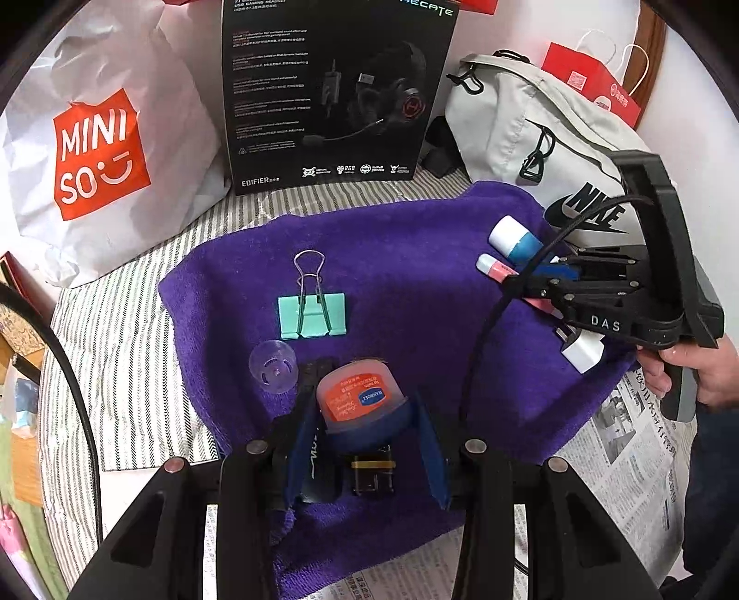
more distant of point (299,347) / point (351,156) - point (351,156)
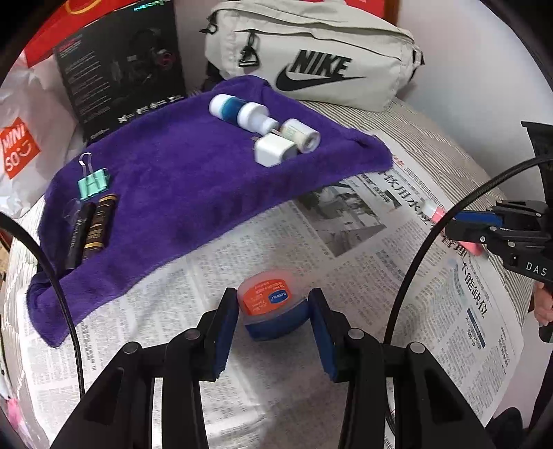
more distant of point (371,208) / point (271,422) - point (371,208)
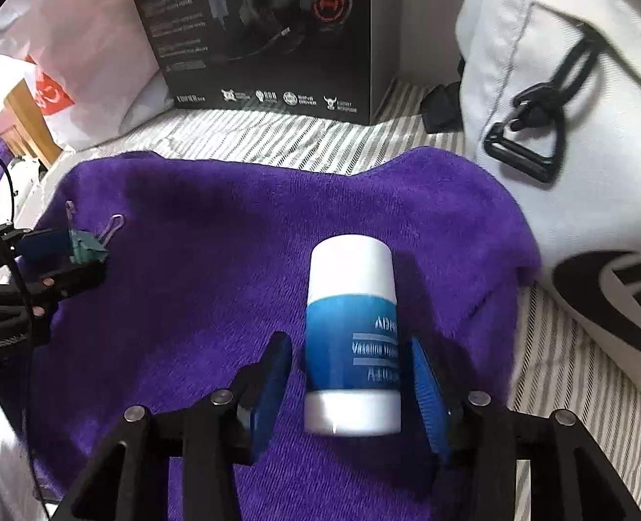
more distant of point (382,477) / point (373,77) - point (373,77)
